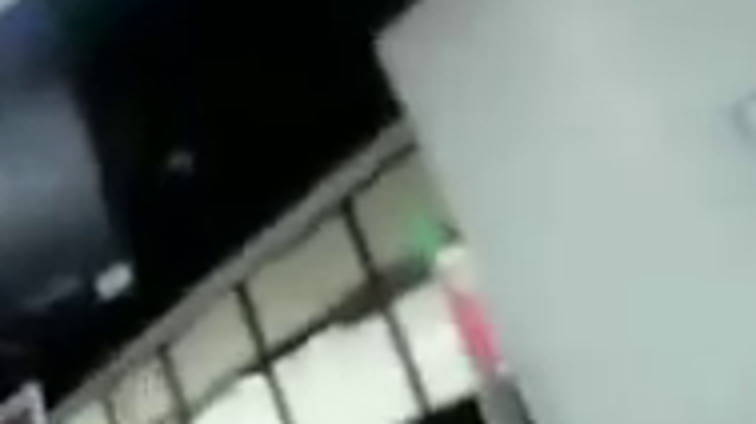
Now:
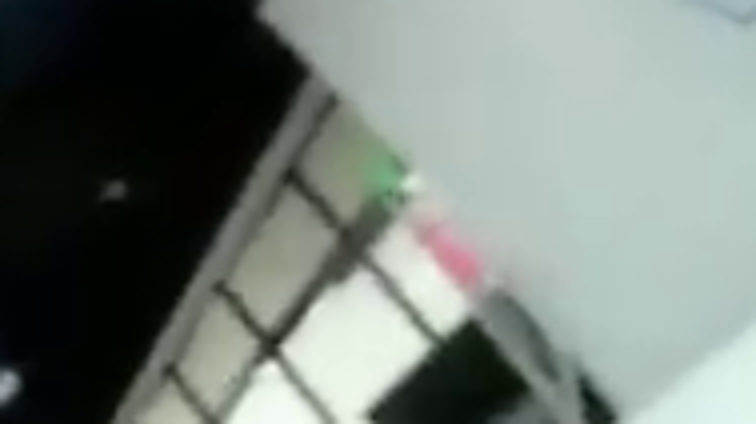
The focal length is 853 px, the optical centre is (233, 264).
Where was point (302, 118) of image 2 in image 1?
[374, 156]
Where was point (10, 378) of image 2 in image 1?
[122, 274]
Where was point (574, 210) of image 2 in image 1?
[602, 328]
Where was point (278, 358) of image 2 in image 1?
[268, 373]
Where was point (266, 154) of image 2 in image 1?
[329, 177]
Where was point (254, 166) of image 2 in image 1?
[313, 186]
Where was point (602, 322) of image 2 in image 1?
out of view
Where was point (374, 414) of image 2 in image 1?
out of view
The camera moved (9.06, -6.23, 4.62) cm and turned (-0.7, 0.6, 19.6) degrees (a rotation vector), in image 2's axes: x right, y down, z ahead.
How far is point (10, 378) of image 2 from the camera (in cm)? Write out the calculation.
Match in image 1: (122, 274)
Lens distortion: too large to triangulate
Depth ≈ 70.1 cm
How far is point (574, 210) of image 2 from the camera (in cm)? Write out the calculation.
Match in image 1: (602, 328)
Lens distortion: too large to triangulate
Depth ≈ 274.0 cm
